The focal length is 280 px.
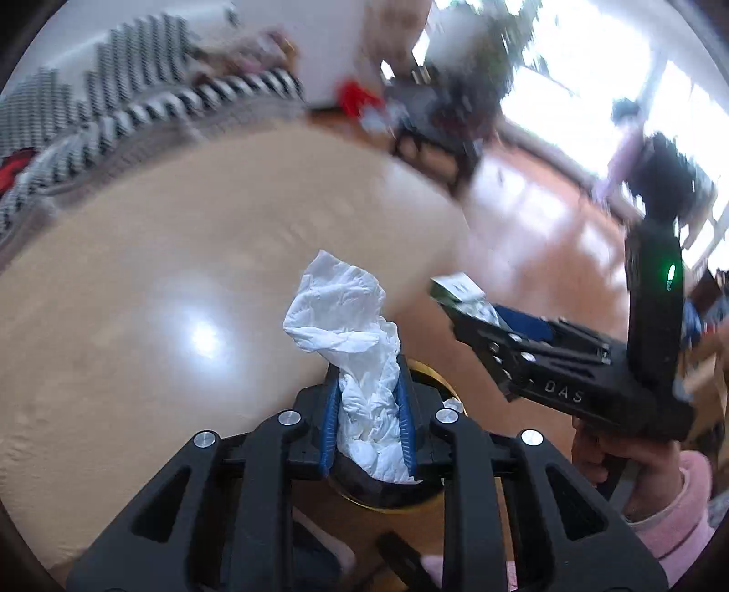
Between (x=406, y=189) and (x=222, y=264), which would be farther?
(x=406, y=189)

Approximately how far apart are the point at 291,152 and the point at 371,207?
0.222 metres

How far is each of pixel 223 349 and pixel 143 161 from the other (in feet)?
2.756

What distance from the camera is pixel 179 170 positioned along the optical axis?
38.7 cm

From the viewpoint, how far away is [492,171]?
1.863m

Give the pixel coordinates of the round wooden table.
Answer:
(160, 296)

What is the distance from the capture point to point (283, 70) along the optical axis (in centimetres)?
85.3

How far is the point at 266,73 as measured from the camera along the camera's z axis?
816mm

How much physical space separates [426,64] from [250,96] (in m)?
1.947

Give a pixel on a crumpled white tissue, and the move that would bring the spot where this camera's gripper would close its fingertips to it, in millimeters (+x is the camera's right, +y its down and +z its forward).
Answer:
(351, 319), offset (-6, -25, -15)

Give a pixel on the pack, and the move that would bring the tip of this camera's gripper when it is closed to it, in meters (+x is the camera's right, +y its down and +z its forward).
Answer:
[456,289], offset (0.074, -0.040, 0.092)

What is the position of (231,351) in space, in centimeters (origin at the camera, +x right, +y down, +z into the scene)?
(-11.6, 4.8, 21.9)

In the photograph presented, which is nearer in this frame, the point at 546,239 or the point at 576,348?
the point at 576,348

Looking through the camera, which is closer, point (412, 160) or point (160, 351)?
point (160, 351)

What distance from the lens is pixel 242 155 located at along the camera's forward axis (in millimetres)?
436

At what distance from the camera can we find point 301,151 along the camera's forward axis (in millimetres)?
470

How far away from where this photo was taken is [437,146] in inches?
48.54

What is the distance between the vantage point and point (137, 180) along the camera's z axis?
359 mm

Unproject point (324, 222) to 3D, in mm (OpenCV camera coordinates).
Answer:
(-52, -92, 342)

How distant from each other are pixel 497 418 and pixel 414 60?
2.633 meters
